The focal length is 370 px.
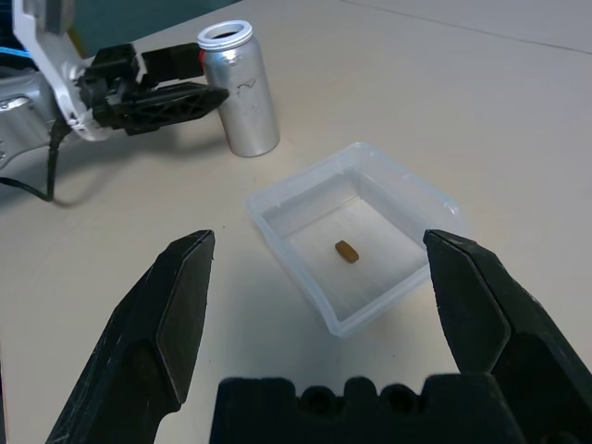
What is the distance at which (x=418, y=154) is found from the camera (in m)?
0.32

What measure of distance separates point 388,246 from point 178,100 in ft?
0.65

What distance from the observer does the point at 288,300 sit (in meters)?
0.24

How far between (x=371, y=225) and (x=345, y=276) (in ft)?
0.17

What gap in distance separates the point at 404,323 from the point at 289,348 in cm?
7.0

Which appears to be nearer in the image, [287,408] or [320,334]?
[287,408]

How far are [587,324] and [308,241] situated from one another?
0.562ft

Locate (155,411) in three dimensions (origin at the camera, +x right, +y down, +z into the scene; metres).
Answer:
(-0.030, 0.043, 0.081)

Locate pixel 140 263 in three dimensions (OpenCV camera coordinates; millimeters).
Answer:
(-118, 34, 289)

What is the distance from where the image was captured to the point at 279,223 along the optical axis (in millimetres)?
279

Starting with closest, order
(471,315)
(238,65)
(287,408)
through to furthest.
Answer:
1. (287,408)
2. (471,315)
3. (238,65)

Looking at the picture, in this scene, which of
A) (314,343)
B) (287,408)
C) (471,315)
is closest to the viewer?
(287,408)

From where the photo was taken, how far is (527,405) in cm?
7.3

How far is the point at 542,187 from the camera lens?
0.867 feet

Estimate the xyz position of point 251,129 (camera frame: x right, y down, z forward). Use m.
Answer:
(-0.036, -0.084, 0.340)

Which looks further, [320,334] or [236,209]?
[236,209]

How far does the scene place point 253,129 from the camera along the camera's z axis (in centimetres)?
34.1

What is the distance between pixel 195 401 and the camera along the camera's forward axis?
0.20 metres

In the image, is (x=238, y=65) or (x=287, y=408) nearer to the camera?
(x=287, y=408)

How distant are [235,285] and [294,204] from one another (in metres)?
0.08

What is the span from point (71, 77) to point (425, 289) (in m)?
0.30

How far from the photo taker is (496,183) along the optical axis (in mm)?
276

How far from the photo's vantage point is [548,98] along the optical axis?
0.34 meters
